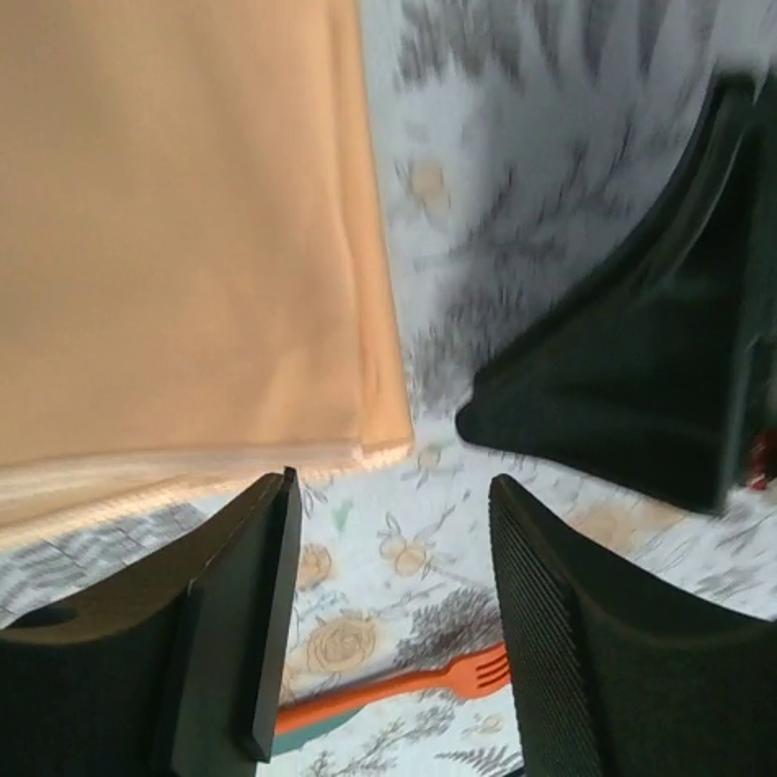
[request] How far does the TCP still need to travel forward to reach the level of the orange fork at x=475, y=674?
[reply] 0.010m
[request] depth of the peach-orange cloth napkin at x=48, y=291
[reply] 0.189m
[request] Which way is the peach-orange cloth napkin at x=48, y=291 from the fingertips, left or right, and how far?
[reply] Left 0.093m
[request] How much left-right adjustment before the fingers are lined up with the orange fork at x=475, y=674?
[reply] Right 0.032m
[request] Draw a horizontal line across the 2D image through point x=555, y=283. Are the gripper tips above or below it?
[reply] Below
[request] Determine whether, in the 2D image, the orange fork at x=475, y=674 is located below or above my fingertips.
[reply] Below
